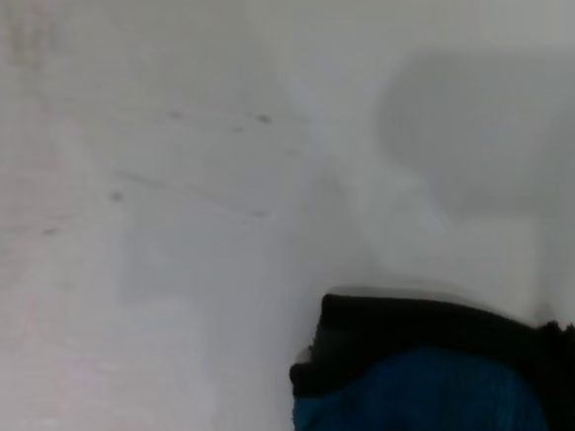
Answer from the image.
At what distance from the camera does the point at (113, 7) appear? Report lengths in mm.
189 millimetres

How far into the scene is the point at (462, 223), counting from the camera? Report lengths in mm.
196 millimetres

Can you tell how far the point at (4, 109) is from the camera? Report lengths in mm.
184 millimetres

